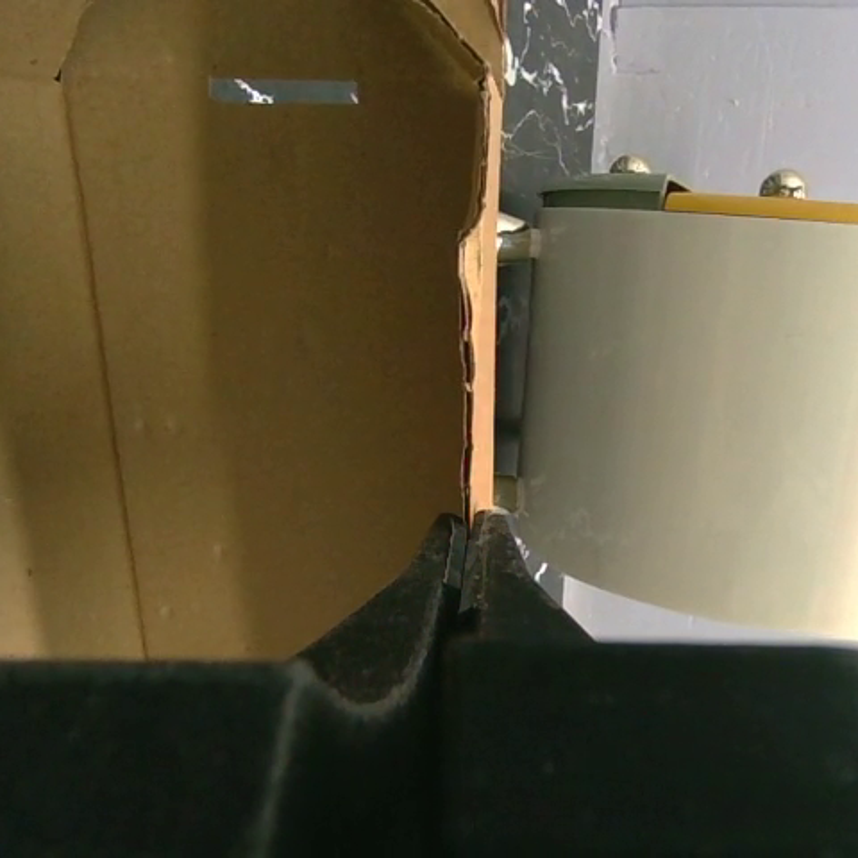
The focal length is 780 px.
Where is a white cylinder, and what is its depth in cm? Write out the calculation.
Position in the image: (783, 361)
Endpoints: (764, 627), (803, 223)
Span in pixels = √((803 − 764)² + (627 − 223)²) = 406 px
Physical span ≈ 15.9 cm
Distance from the camera = focal length × physical span / span in pixels = 780 × 15.9 / 406 = 30.5 cm
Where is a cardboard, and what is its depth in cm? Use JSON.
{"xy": [120, 340], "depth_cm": 17.4}
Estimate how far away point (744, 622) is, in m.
0.32
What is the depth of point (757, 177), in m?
0.55
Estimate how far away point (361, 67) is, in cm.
14.7
